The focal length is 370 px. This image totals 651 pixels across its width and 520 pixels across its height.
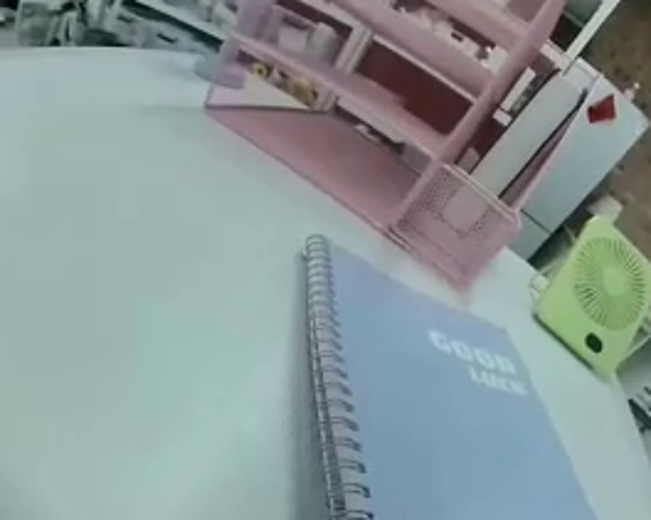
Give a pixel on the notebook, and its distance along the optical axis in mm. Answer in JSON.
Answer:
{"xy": [462, 410], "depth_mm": 150}

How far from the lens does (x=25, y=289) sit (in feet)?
0.433

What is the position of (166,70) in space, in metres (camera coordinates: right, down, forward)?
(-0.200, -0.244, 0.454)

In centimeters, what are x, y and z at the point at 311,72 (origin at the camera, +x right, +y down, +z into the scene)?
(-1.4, -16.6, 32.6)

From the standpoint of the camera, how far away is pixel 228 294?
0.600ft

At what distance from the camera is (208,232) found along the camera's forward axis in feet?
0.712

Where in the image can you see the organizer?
(373,28)

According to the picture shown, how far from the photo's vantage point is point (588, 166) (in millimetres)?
1747

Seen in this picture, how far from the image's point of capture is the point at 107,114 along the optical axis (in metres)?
0.286

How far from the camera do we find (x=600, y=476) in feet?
0.679

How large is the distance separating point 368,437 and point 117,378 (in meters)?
0.099

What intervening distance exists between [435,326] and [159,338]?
171 mm

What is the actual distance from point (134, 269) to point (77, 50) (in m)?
0.399

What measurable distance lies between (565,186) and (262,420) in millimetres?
2207

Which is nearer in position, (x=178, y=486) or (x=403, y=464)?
(x=178, y=486)

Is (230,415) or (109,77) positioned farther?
(109,77)

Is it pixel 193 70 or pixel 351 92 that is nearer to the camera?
pixel 351 92

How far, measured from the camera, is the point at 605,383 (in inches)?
14.03

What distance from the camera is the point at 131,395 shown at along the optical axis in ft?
0.392
